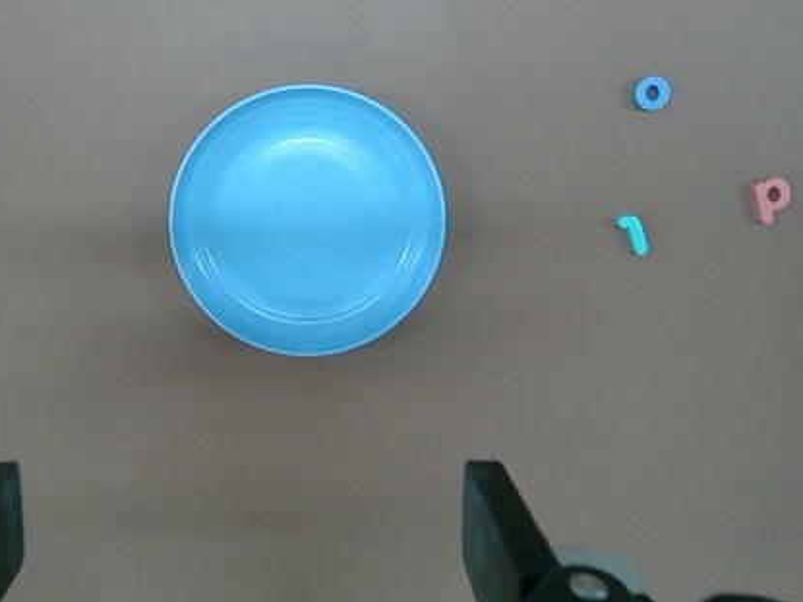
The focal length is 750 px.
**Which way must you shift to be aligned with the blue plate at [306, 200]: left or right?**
right

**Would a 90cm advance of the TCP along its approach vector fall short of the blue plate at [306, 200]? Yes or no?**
no

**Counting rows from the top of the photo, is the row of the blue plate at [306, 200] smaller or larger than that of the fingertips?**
smaller

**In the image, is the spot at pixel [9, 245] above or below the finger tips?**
above

